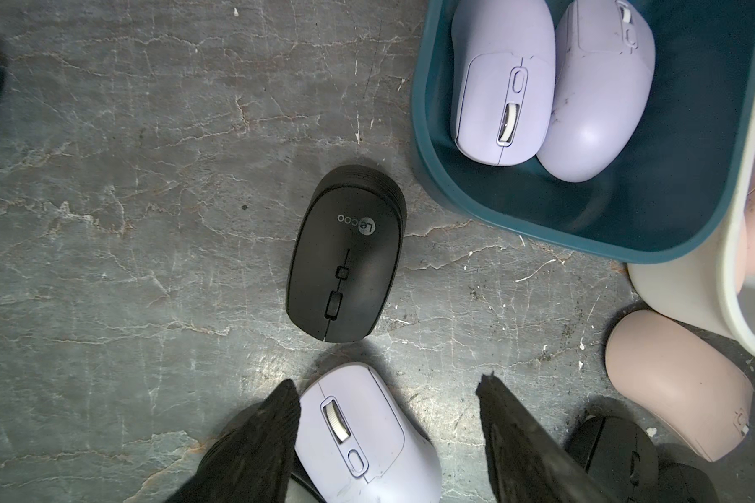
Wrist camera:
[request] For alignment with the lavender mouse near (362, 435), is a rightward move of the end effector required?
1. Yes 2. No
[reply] 2. No
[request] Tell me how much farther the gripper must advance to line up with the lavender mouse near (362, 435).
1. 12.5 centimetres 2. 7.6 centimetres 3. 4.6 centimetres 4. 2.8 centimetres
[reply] 4. 2.8 centimetres
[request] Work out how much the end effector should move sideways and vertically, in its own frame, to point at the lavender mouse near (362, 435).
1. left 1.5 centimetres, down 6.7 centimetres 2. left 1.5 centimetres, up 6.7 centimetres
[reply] 1. left 1.5 centimetres, down 6.7 centimetres
